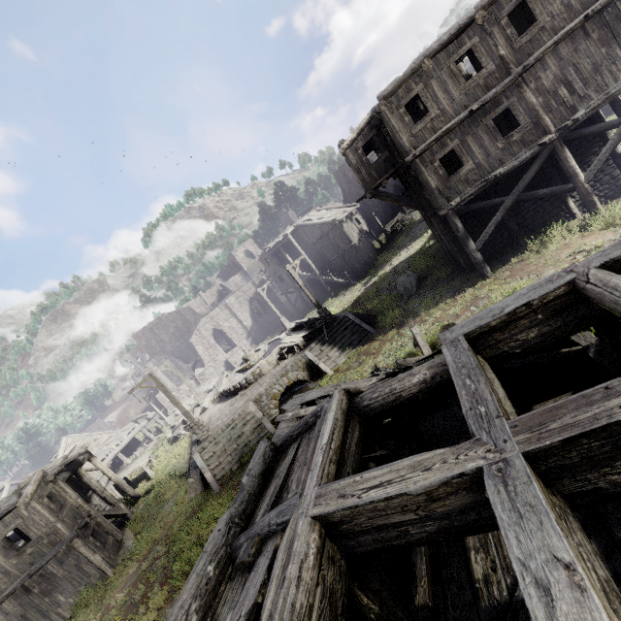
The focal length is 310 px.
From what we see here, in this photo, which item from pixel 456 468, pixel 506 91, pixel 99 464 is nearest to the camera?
pixel 456 468

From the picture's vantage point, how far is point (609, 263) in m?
4.22

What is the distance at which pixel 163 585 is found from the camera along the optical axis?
37.0 ft

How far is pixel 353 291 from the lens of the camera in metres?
32.4

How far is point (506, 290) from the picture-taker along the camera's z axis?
12.5 metres

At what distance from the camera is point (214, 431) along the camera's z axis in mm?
17500

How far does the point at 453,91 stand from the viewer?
42.3ft

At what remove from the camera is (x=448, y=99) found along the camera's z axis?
13.0 m

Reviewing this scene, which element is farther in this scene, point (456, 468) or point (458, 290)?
point (458, 290)

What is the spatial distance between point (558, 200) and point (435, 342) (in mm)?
9904

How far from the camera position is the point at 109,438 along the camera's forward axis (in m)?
33.0

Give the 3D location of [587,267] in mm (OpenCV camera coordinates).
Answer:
(3861, -602, 4328)

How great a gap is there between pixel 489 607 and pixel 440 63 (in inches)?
664

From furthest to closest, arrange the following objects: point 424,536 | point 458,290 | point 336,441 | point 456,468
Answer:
1. point 458,290
2. point 336,441
3. point 424,536
4. point 456,468

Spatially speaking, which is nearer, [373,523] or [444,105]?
[373,523]

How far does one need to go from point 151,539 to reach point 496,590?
16.3m

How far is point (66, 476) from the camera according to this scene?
1650 centimetres

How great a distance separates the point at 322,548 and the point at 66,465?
19964 mm

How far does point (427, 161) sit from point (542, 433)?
45.3ft

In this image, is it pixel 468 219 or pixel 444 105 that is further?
pixel 468 219

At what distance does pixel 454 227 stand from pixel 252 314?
33.6 metres

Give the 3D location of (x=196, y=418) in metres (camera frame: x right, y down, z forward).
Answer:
(-6.36, 6.04, 17.33)

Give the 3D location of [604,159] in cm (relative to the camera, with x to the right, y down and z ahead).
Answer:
(1176, -602, 1240)
